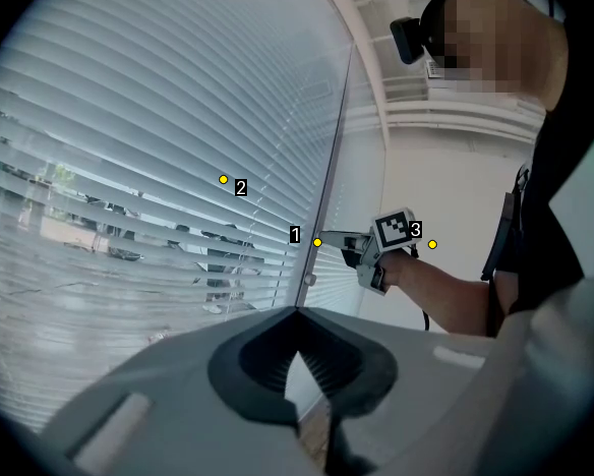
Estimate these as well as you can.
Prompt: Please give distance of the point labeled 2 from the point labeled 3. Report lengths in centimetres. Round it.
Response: 164 cm

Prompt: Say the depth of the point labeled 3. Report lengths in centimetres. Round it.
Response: 113 cm

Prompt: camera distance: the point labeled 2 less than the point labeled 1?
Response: yes

